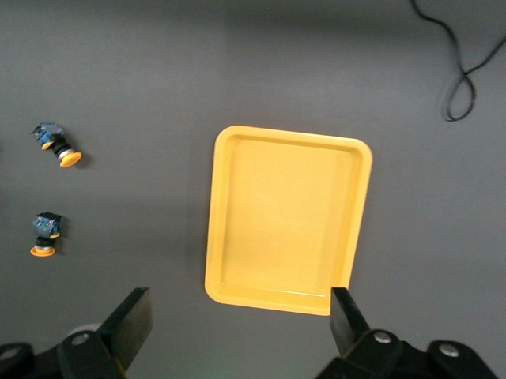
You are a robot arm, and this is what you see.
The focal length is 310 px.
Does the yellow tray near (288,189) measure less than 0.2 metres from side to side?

no

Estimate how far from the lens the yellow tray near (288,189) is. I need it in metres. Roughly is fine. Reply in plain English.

The camera is 0.56 metres from the yellow tray near (288,189).

